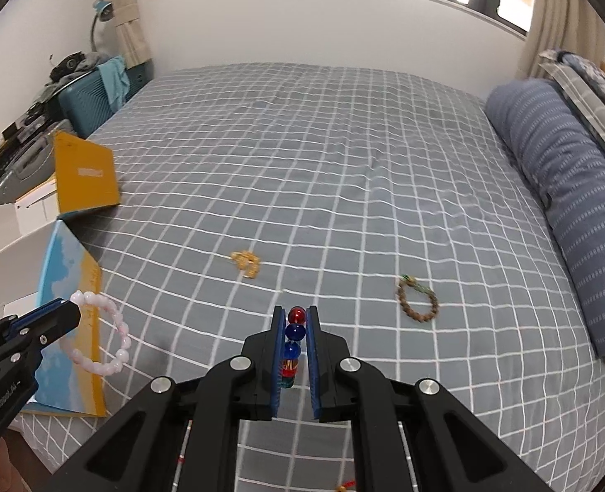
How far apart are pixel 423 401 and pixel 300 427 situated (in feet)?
0.67

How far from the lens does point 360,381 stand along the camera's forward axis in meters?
0.07

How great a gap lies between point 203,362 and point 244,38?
1.14m

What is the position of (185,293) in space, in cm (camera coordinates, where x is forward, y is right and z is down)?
(29.6, -14.8, 6.0)

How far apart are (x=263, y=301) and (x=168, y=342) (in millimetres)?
126

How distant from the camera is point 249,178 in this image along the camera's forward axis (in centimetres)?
45.7

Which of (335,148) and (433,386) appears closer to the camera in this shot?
(433,386)

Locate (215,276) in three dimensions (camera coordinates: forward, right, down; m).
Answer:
(0.315, -0.113, 0.040)

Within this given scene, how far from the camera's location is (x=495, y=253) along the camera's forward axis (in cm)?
34.5

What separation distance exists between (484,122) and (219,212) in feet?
2.94

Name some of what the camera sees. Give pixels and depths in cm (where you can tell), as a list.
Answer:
- rolled blue striped quilt [565, 189]
- multicoloured bead bracelet [294, 334]
- brown bead bracelet [416, 298]
- grey checked bedspread [312, 168]: 47.9 cm

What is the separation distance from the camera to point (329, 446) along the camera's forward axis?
191mm

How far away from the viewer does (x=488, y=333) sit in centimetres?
25.6

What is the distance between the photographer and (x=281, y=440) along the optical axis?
19.5 cm

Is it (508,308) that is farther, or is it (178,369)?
(508,308)

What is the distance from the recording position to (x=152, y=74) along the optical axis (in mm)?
931

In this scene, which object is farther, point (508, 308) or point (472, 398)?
point (508, 308)

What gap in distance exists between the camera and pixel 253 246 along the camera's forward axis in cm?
35.0
